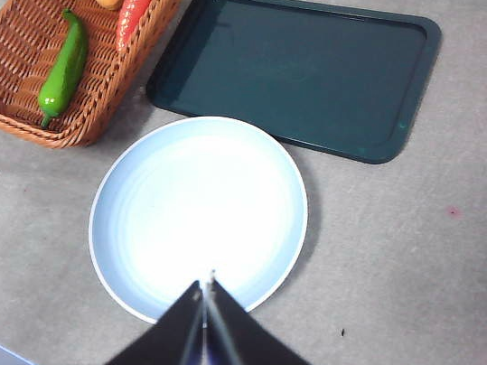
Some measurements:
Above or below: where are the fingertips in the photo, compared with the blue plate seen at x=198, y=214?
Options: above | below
below
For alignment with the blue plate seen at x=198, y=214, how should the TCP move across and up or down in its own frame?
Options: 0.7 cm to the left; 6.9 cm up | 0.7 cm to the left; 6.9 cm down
0.7 cm to the left; 6.9 cm down
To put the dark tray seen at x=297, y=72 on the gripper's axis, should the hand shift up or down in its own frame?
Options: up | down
up
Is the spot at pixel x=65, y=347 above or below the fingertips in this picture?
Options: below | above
below
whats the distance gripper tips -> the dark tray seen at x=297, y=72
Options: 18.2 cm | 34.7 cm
34.7 cm
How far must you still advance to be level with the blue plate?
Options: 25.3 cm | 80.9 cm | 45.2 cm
25.3 cm
